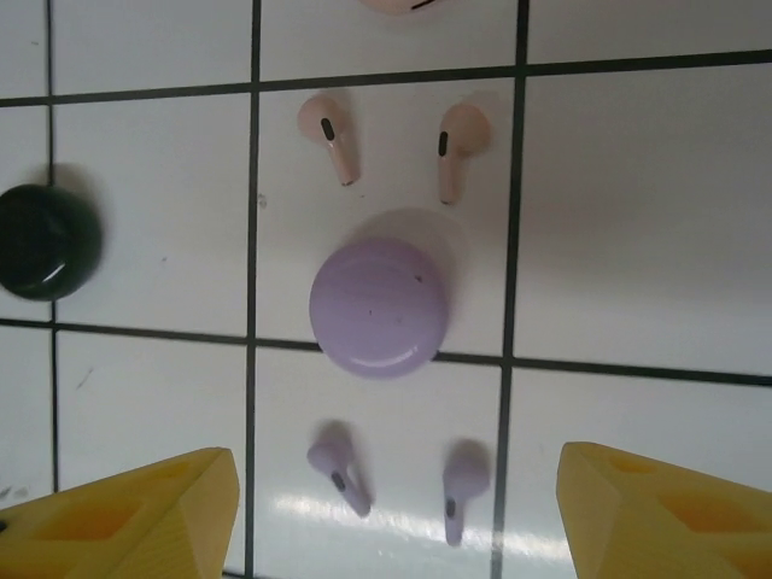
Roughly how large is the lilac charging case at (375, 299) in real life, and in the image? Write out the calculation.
Actual size: about 4.7 cm
Edges: (360, 241), (396, 376)
Size in the image = sqrt((396 - 360)^2 + (376 - 241)^2) = 140 px
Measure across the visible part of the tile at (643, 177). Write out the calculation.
Actual size: about 9.5 cm
Edges: (643, 72), (643, 364)
Size in the image = 364 - 72 = 292 px
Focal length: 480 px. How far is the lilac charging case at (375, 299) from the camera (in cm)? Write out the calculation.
Distance from the camera = focal length * actual size / size in the image = 480 * 4.7 / 140 = 16.1 cm
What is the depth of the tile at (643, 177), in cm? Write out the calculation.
Distance from the camera = focal length * actual size / size in the image = 480 * 9.5 / 292 = 15.6 cm
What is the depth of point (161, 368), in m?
0.202
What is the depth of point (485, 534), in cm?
17.2
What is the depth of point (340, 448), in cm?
18.4
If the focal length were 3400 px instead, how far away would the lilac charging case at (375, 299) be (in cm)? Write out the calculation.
Distance from the camera = focal length * actual size / size in the image = 3400 * 4.7 / 140 = 114.1 cm
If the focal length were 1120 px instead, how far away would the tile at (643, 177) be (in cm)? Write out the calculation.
Distance from the camera = focal length * actual size / size in the image = 1120 * 9.5 / 292 = 36.4 cm
